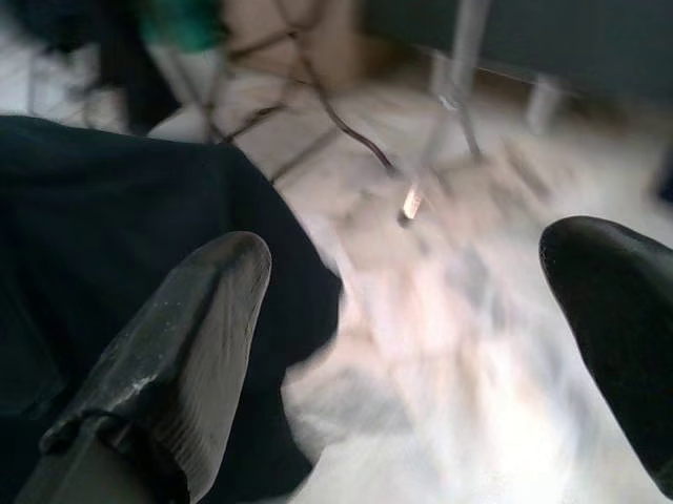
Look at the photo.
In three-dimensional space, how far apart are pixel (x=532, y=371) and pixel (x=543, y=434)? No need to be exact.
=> 12 centimetres.
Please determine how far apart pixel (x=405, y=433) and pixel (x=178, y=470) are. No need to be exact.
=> 80 centimetres.
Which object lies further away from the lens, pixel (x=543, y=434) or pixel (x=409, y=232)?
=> Pixel (x=409, y=232).
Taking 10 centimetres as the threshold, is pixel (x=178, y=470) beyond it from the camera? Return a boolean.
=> False
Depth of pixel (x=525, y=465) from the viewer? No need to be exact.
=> 74 centimetres.
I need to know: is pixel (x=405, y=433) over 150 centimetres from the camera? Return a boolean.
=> False
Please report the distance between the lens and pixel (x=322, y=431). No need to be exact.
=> 79 centimetres.
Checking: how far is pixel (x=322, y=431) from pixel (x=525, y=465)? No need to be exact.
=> 36 centimetres.
